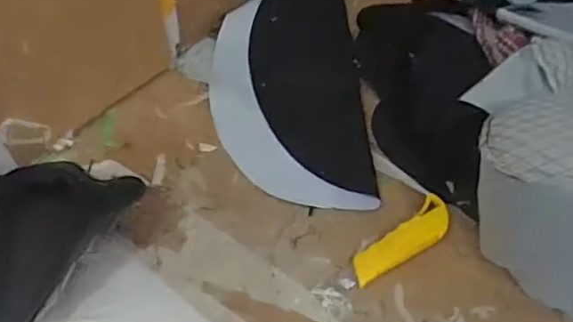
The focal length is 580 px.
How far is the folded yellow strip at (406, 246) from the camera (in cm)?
60.9
